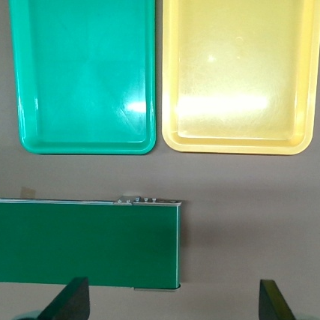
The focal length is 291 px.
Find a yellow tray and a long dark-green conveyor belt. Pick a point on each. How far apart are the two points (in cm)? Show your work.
Yellow tray: at (243, 75), depth ≈ 52.0 cm
Long dark-green conveyor belt: at (66, 239), depth ≈ 50.4 cm
Offset in the image plane ≈ 42.7 cm
Depth offset = 52.0 − 50.4 = 1.6 cm
Distance = √(offset in the image plane² + depth offset²) = √(42.7² + 1.6²) = 42.7 cm
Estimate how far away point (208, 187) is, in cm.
55.2
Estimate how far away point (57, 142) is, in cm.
55.0
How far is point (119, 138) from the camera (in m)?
0.55
